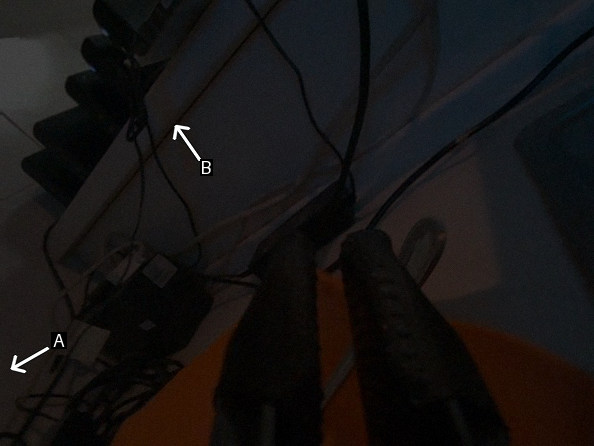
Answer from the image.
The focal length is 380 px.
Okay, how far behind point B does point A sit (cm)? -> Point A is farther by 11.1 cm.
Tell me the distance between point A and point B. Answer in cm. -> Close to 41.8 cm.
